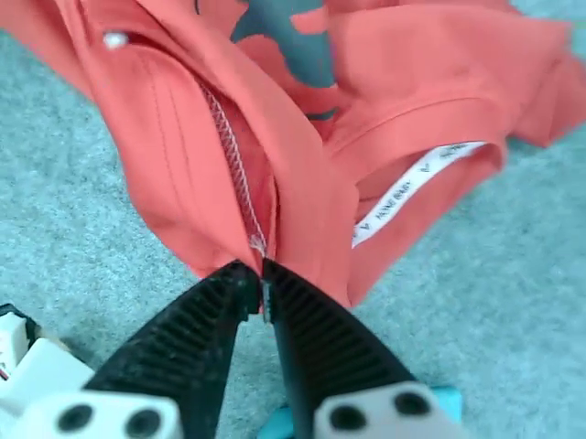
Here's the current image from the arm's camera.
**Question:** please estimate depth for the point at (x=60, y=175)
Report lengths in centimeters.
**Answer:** 20.7 centimeters

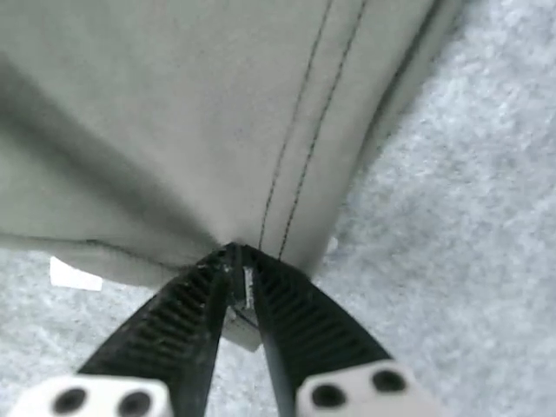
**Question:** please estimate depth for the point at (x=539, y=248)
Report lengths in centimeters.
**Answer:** 13.6 centimeters

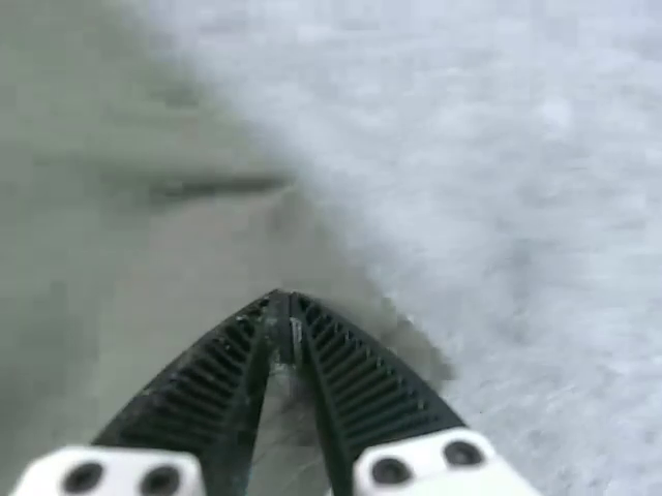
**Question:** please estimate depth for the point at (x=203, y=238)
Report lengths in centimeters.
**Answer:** 14.0 centimeters

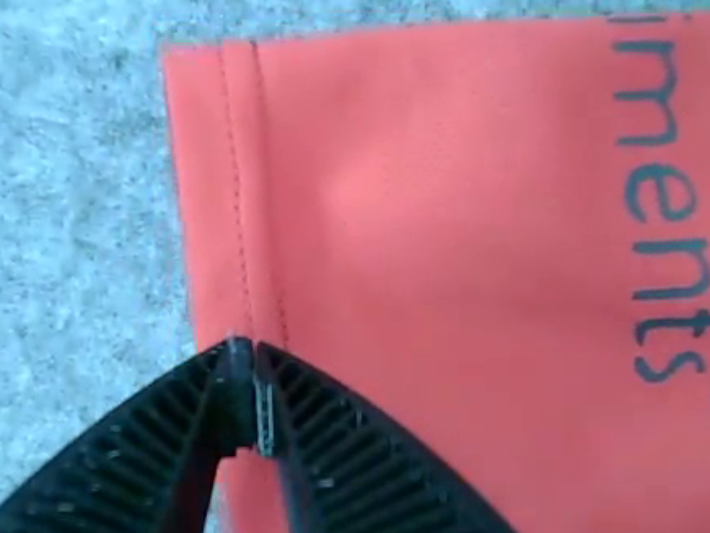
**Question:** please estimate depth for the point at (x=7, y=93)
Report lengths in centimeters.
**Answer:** 14.4 centimeters

